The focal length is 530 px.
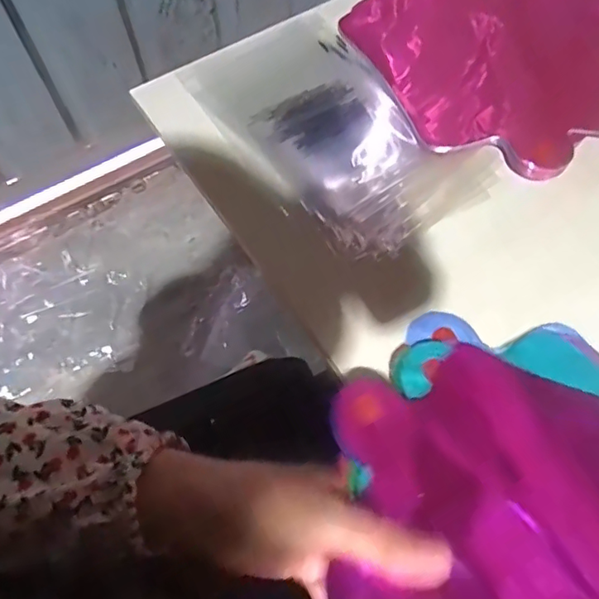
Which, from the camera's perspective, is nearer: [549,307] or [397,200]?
[549,307]

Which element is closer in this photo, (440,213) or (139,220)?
(440,213)

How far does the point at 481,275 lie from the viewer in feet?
1.14

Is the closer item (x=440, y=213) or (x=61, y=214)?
(x=440, y=213)

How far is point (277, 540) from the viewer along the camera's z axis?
246mm

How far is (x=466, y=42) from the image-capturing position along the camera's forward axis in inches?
16.59

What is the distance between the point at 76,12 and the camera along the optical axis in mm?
1165

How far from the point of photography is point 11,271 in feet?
4.00

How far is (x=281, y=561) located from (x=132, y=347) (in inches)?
40.48

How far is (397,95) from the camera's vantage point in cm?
41.9

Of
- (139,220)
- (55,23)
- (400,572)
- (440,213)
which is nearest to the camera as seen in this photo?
(400,572)

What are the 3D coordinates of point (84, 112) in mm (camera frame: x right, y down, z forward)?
(-556, -486, 1364)

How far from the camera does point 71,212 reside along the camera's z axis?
138.3 cm

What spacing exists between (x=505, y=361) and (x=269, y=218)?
18.7 centimetres

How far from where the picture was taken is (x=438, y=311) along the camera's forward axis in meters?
0.34

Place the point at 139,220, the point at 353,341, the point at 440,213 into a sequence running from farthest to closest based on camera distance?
the point at 139,220, the point at 440,213, the point at 353,341

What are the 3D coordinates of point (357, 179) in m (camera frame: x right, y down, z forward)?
(0.043, -0.089, 0.388)

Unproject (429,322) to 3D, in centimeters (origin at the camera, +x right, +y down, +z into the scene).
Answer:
(8.2, 1.4, 33.2)

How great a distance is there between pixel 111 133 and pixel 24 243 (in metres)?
0.36

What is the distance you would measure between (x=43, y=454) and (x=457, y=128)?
13.52 inches

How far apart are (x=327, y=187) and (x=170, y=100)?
0.14 metres

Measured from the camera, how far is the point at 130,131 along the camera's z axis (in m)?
1.34

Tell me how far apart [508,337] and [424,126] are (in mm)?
173
